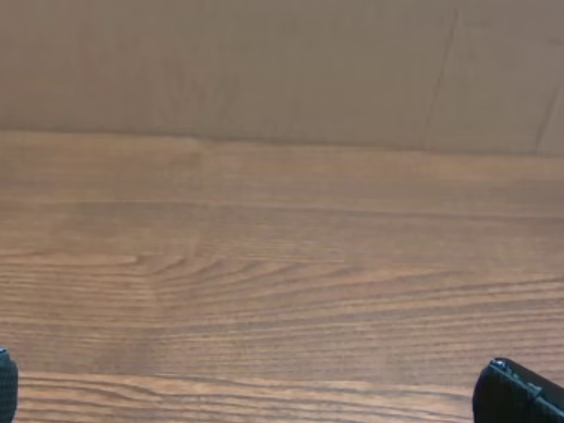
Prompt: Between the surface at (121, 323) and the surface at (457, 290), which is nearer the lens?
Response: surface at (121, 323)

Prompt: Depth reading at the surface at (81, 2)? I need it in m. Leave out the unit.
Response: 0.519

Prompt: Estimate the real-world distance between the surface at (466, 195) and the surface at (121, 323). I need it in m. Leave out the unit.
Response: 0.380

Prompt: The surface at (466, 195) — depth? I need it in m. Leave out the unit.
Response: 0.533

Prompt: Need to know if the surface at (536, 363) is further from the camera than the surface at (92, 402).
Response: Yes.

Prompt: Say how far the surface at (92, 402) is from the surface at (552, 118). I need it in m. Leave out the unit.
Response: 0.608

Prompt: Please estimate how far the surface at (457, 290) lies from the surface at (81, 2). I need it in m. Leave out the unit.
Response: 0.482

